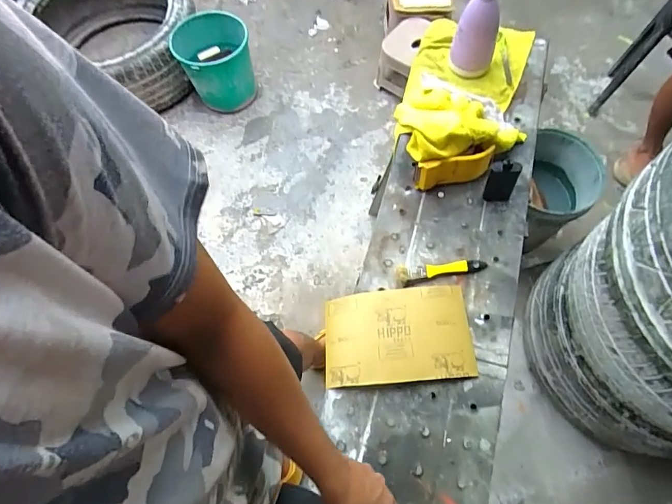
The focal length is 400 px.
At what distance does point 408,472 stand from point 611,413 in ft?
2.347

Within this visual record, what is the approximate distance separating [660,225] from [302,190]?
110.3 cm

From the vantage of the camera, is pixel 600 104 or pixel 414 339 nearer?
pixel 414 339

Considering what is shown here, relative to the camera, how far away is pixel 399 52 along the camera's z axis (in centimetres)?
156.9

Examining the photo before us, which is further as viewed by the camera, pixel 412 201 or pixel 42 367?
pixel 412 201

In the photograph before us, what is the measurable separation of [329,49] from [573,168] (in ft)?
3.738

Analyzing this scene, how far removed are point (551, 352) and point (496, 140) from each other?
0.683m

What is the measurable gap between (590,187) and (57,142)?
1.378 meters

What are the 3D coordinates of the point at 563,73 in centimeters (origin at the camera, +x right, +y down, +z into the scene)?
(99.2, -77.5, 171.2)

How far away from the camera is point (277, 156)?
1568 millimetres

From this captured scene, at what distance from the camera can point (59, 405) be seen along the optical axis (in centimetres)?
17.1

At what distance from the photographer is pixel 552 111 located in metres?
1.624

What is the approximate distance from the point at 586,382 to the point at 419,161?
0.756 meters

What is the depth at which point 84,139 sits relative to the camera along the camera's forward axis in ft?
0.588

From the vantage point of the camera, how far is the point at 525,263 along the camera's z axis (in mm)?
1355

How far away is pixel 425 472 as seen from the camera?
534 mm

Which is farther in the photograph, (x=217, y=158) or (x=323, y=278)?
(x=217, y=158)

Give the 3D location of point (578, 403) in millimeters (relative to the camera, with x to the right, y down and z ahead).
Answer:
(642, 400, 1018)

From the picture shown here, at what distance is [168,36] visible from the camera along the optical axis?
1448 mm

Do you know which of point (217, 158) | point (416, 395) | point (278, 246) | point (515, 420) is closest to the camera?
point (416, 395)

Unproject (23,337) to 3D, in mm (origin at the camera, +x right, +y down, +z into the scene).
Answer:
(-111, 31, 150)

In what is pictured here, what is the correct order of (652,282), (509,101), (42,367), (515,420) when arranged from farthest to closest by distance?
1. (515,420)
2. (509,101)
3. (652,282)
4. (42,367)

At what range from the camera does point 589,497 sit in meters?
1.063
